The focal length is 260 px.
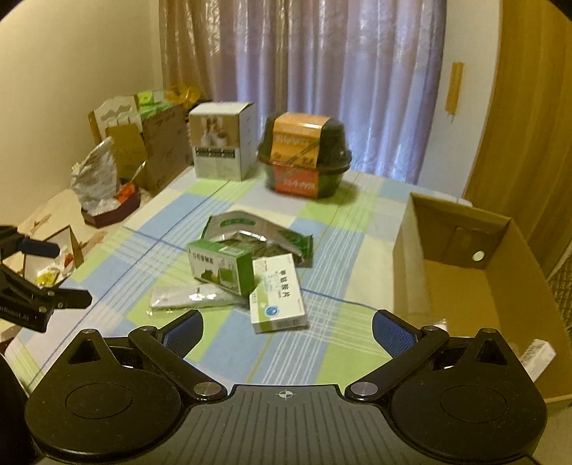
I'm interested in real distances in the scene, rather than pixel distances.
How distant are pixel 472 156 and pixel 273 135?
551mm

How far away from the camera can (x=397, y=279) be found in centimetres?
38.3

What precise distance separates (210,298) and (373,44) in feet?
4.701

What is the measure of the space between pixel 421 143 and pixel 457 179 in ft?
2.356

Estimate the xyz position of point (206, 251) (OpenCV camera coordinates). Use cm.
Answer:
(-10.8, 0.7, 36.3)

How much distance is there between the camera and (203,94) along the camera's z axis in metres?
1.499

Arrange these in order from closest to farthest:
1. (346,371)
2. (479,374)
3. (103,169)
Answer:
(479,374) < (346,371) < (103,169)

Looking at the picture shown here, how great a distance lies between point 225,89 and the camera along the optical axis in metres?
1.443

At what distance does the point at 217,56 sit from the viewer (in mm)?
1320

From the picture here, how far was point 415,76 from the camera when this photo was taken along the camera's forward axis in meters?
1.054

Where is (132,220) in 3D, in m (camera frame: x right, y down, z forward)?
(-0.341, -0.059, 0.531)

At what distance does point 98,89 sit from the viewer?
3.845 ft

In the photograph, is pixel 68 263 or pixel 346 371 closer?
pixel 346 371

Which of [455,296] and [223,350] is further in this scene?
[455,296]

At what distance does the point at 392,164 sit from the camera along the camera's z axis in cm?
142.5

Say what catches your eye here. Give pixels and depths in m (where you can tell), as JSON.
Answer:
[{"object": "green-and-white medicine box", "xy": [221, 269], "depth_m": 0.356}, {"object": "silver-green foil pouch", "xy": [250, 233], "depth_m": 0.414}, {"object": "orange band", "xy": [306, 155]}, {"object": "clear plastic sachet", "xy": [186, 297]}, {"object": "white product carton", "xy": [222, 142], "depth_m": 0.582}, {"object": "open cardboard box", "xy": [464, 286], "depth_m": 0.396}]

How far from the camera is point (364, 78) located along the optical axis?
118.5 cm

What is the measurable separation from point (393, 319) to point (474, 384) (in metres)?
0.072
